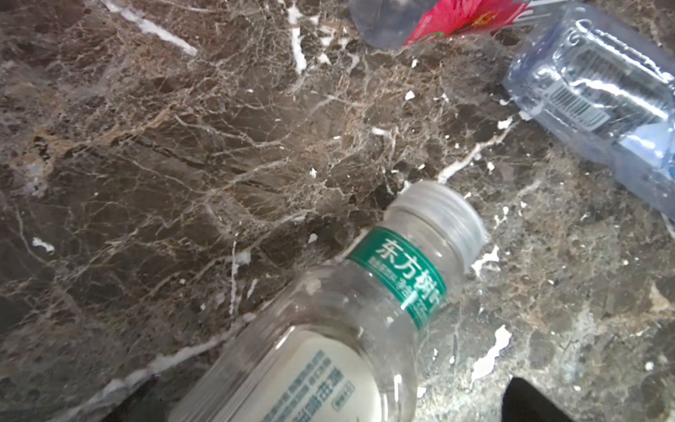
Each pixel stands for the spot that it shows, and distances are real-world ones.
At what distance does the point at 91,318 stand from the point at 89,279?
15 millimetres

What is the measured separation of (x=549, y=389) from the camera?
0.181 meters

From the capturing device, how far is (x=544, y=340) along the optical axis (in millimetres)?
185

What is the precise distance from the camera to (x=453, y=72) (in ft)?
0.667

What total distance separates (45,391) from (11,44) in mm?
147

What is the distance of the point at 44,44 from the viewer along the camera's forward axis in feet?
0.524

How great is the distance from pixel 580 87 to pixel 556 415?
0.146 metres

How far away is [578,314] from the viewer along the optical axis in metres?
0.192

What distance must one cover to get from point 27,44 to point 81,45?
2.3 cm

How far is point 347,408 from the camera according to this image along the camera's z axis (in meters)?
0.103

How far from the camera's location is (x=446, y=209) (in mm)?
141

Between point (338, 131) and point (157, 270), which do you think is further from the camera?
point (338, 131)

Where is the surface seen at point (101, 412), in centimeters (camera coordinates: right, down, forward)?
(-9.6, 7.7, 14.0)

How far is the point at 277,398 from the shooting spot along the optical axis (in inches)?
3.93

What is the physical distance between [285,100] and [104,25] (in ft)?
0.313

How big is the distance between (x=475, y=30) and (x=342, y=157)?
10.0 cm

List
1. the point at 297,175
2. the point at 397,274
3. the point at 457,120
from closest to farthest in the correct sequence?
1. the point at 397,274
2. the point at 297,175
3. the point at 457,120

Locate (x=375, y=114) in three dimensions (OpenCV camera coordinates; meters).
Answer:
(0.020, -0.050, 0.188)

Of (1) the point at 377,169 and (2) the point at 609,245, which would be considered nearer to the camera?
(1) the point at 377,169

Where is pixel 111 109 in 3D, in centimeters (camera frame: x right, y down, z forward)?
(-10.9, -4.6, 16.1)

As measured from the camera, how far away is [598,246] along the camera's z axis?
202 mm

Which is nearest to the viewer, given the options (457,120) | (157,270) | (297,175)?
(157,270)

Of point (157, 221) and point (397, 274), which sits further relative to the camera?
point (157, 221)
